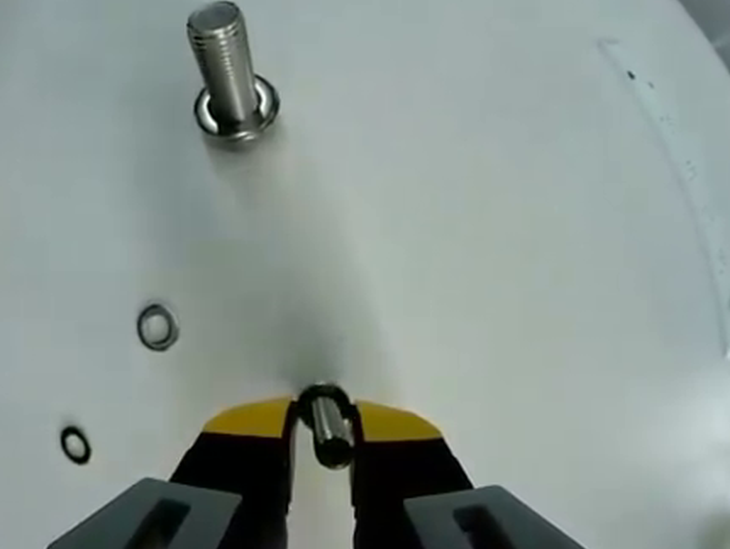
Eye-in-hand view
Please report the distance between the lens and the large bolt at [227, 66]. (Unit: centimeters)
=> The large bolt at [227, 66] sits about 9.9 cm away.
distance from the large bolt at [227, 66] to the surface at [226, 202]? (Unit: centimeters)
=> Roughly 5.8 cm.
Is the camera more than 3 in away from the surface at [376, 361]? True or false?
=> true
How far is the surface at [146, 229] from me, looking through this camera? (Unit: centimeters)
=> Approximately 13.2 cm.
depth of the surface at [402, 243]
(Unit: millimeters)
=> Its depth is about 149 mm.
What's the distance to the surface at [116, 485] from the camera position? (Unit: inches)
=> Somewhere near 4.3 in.
